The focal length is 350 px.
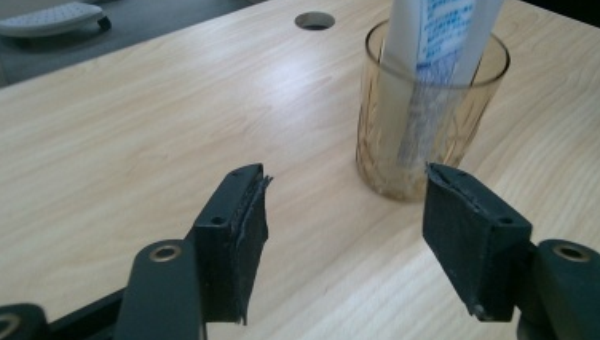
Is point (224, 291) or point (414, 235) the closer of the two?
point (224, 291)

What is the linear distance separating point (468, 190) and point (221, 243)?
58mm

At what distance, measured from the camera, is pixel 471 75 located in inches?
7.75

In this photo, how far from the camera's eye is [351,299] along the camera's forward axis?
0.651ft

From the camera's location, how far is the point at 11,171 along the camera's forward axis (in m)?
0.271

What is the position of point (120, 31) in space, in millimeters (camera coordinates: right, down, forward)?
(-779, -604, 1520)

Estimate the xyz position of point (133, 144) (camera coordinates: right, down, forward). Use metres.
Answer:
(-0.137, -0.021, 0.287)

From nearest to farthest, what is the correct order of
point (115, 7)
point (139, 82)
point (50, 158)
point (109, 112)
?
point (50, 158) < point (109, 112) < point (139, 82) < point (115, 7)

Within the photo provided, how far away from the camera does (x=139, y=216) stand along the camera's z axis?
241 millimetres

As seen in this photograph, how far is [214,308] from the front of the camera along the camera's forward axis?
76mm

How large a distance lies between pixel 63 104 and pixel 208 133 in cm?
14.7

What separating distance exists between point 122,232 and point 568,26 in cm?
51.4

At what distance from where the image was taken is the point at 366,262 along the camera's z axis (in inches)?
8.38

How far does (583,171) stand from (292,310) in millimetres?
240

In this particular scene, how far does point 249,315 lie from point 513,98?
0.968 ft

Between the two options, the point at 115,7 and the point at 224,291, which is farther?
the point at 115,7

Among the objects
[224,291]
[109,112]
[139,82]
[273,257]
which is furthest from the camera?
[139,82]

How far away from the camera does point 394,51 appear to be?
0.189m

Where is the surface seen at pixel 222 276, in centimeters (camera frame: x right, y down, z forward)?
(-1.6, 2.3, 7.4)

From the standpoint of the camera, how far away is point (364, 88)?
20.8cm

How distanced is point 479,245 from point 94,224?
243 mm

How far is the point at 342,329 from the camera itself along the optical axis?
18.8 cm

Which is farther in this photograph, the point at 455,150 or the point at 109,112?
the point at 109,112
